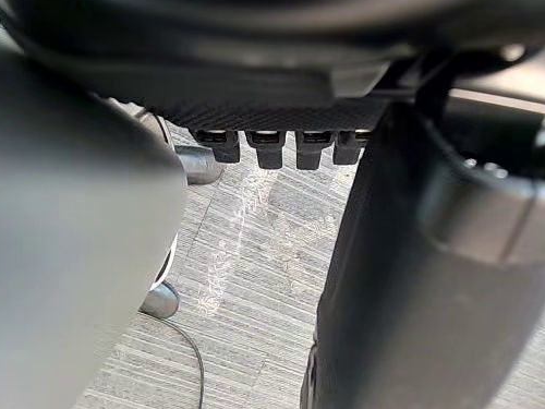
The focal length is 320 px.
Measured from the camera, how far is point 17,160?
6.4 centimetres

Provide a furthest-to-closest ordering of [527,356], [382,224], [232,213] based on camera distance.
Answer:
[527,356] > [232,213] > [382,224]

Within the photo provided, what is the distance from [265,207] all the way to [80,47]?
1.840 feet

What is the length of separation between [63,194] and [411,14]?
0.075 meters

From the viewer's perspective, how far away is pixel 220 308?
0.634m

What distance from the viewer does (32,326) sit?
0.255 ft

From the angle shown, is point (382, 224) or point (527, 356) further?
point (527, 356)

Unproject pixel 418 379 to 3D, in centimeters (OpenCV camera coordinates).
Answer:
(2.5, 3.0, 5.4)

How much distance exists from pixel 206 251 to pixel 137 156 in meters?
0.528

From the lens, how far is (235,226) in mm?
611

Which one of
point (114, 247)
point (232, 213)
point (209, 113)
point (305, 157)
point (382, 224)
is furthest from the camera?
point (232, 213)

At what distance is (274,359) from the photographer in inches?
26.10

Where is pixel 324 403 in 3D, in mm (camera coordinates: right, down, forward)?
(12, 46, 73)

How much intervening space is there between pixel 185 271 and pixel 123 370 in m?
0.230

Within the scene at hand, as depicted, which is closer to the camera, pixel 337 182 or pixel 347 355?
pixel 347 355

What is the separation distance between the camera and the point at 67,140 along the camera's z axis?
7.4cm

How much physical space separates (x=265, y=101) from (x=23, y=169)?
49 mm

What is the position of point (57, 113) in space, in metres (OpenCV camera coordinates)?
(-0.047, -0.020, 0.073)

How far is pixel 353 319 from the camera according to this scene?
60mm

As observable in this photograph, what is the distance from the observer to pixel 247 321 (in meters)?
0.643

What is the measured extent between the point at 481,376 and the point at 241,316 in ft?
2.061

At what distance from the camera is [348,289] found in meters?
0.062

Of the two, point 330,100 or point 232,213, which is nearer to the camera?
point 330,100
